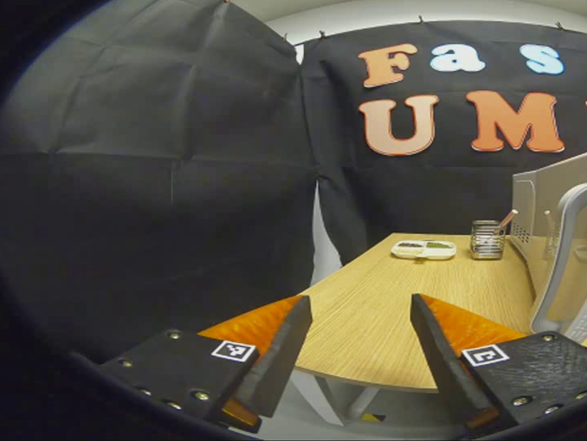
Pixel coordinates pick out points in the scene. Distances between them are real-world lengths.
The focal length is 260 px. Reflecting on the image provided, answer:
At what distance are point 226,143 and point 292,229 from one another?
48.0 cm

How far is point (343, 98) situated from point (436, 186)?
62.9 centimetres

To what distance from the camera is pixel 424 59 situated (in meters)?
0.796

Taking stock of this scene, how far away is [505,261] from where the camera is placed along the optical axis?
44.4cm

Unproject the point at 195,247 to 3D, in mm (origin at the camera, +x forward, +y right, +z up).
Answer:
(736, -297, -94)

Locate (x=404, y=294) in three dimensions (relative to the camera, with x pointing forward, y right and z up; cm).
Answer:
(38.7, 17.7, -14.5)

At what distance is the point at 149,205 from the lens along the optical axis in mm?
620

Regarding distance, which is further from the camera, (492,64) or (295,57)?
(295,57)

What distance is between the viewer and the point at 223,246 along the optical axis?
2.672ft

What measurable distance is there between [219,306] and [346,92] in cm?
111.6

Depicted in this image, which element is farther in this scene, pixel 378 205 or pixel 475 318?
pixel 378 205

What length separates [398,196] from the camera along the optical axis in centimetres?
99.7

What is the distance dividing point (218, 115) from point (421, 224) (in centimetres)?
91.1

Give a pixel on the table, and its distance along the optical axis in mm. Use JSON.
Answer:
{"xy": [374, 306], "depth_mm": 364}

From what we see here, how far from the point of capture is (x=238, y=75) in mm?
834

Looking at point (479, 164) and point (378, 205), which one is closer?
point (479, 164)

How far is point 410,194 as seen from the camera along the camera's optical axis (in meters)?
0.962

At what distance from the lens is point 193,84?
2.253ft
